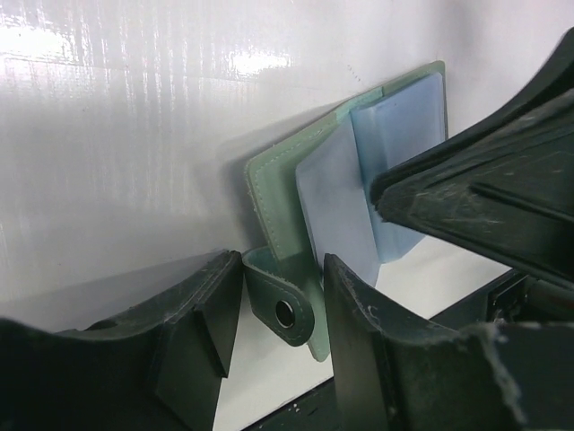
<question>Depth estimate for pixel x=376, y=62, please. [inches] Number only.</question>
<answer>7.1</answer>
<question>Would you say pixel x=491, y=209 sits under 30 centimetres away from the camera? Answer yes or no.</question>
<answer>yes</answer>
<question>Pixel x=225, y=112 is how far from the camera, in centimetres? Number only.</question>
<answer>13.4</answer>
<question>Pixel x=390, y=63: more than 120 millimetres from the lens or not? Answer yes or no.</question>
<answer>yes</answer>
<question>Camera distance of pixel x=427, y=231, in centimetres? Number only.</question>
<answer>13.5</answer>
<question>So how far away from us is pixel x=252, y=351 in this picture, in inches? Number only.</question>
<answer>6.7</answer>
